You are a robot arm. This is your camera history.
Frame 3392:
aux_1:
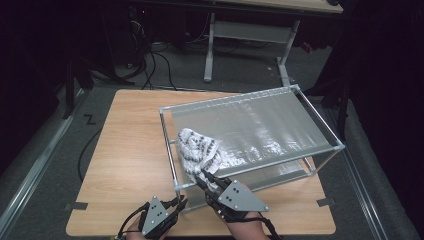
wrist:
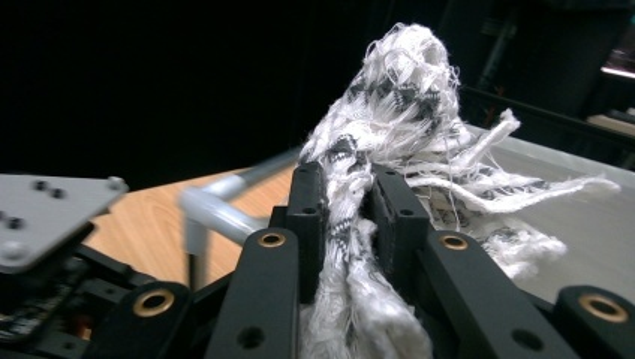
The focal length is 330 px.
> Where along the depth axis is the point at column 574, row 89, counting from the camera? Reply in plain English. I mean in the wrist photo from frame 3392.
Around 131.7 centimetres.
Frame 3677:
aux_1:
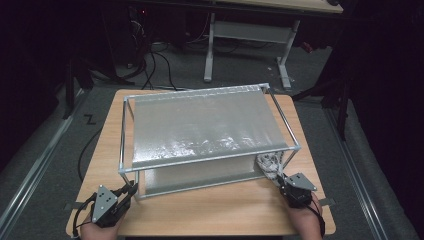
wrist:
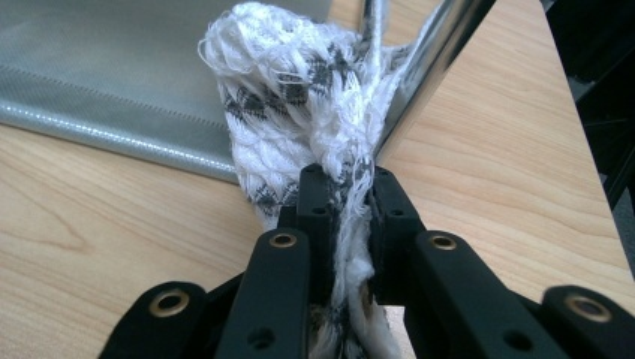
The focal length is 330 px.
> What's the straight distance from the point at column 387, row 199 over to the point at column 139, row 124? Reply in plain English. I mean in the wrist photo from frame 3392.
It comes to 115.8 centimetres.
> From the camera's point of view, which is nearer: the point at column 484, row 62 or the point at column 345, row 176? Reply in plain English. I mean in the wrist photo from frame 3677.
Should be the point at column 345, row 176.
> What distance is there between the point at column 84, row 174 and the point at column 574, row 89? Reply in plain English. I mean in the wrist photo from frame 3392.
My estimate is 183.9 centimetres.
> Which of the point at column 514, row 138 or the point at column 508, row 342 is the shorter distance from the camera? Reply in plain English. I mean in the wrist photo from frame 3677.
The point at column 508, row 342 is nearer.
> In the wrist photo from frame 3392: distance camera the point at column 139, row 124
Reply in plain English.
Depth: 106.0 centimetres.
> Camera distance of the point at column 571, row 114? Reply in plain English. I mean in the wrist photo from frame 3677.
24.2 centimetres or so.
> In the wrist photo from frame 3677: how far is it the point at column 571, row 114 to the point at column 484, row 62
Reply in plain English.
Just about 7.4 centimetres.
